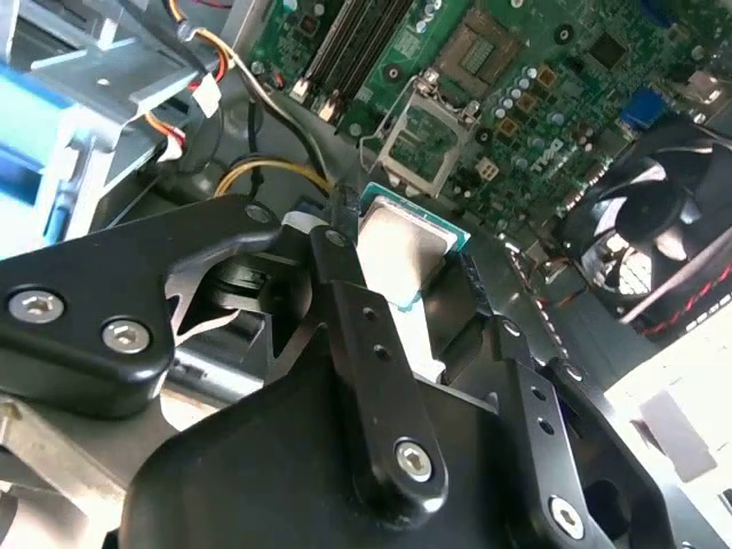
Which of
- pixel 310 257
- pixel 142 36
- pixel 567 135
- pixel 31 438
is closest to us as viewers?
pixel 31 438

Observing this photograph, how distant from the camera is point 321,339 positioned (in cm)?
9.0

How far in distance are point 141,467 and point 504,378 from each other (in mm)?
73

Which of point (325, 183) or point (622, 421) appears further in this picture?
point (325, 183)

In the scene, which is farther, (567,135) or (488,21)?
(567,135)

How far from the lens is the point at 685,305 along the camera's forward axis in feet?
0.666

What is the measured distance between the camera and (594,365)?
0.246m

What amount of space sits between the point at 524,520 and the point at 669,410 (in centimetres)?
36.6

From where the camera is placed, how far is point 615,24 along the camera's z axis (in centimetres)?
27.2

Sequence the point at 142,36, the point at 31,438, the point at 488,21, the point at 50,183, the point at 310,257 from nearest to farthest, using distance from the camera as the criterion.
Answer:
1. the point at 31,438
2. the point at 310,257
3. the point at 50,183
4. the point at 142,36
5. the point at 488,21

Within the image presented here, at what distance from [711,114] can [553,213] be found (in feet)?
0.343

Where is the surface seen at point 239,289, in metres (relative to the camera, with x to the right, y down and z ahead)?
(-0.030, 0.005, 0.108)

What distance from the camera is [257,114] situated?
0.308 metres

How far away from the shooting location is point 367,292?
0.096m

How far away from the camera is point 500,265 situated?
317 millimetres

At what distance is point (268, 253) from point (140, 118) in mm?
194

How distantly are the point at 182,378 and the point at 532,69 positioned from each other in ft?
0.876

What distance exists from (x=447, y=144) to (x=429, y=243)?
0.182 metres

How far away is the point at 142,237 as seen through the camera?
0.277 feet

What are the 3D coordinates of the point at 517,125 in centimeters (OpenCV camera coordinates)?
(10.2, -9.7, 30.1)

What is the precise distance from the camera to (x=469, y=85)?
0.941 ft

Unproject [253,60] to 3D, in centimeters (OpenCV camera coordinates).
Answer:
(-6.9, -13.1, 28.0)

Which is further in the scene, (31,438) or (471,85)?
(471,85)
